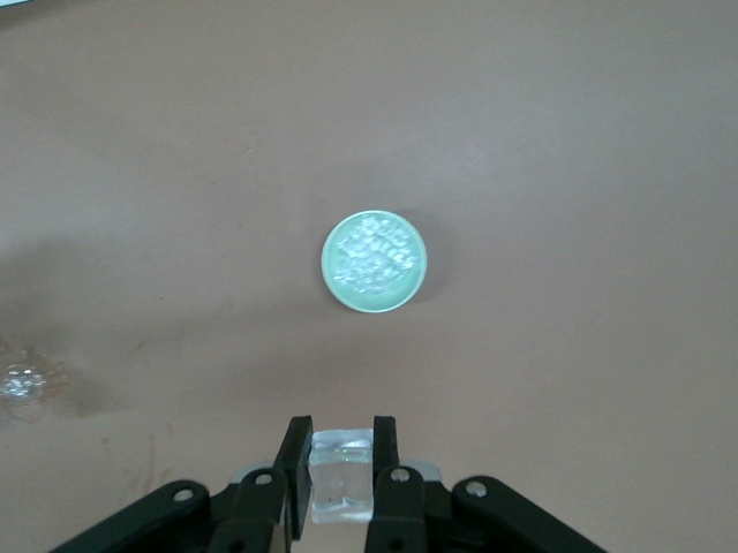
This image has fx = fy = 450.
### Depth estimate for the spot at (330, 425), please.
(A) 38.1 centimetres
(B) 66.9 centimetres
(B)

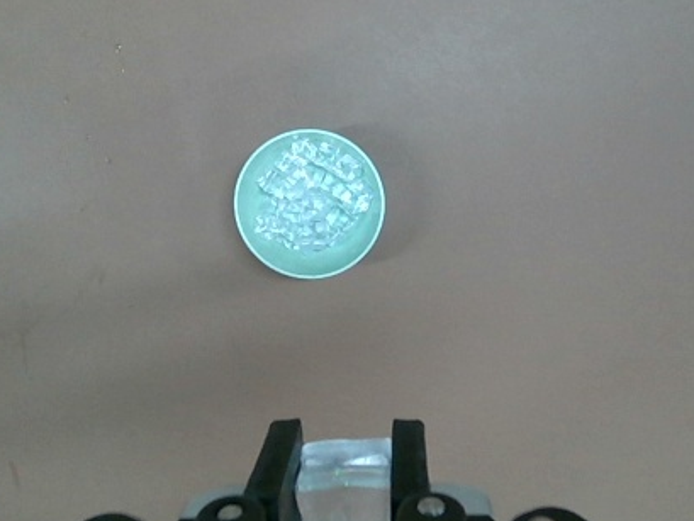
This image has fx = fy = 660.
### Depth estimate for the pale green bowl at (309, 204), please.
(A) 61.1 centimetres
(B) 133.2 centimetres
(A)

